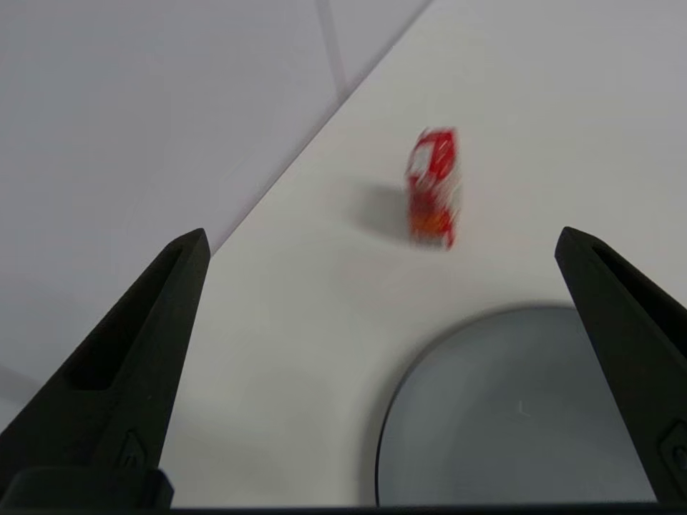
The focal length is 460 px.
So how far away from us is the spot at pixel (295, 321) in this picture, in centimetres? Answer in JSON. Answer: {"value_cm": 38}
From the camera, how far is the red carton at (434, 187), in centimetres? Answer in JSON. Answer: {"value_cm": 34}
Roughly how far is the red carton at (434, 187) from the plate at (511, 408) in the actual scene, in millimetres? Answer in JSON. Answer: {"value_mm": 162}
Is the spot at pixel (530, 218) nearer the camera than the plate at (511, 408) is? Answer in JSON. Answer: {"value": false}
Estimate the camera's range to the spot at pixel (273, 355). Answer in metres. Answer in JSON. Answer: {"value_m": 0.37}
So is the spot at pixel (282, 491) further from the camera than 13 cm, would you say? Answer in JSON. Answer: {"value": true}
